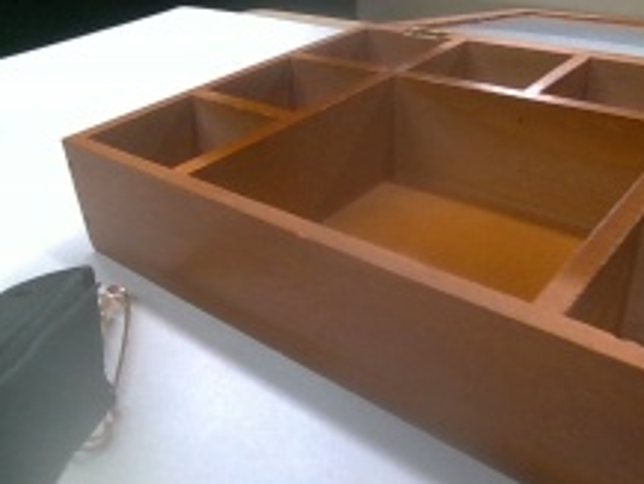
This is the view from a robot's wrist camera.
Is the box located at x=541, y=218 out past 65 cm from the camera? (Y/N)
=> N
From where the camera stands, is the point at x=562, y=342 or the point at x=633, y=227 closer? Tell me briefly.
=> Looks like the point at x=562, y=342.
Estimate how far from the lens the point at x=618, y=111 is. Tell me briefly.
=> Depth: 22.9 cm.
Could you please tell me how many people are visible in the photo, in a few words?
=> No people visible
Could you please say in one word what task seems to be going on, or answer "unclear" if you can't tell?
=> Unclear
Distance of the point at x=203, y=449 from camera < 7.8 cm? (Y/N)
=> N
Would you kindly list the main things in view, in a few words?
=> Wooden compartment box, white surface, dark object with wire
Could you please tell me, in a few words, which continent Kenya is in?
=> Africa
